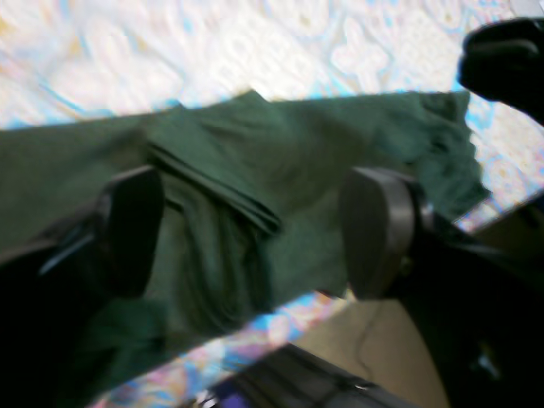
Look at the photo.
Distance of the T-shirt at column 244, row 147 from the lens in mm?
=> 236 mm
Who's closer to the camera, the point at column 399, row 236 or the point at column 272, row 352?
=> the point at column 399, row 236
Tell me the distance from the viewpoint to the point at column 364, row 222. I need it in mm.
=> 87 mm
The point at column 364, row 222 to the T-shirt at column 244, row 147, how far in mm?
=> 164 mm
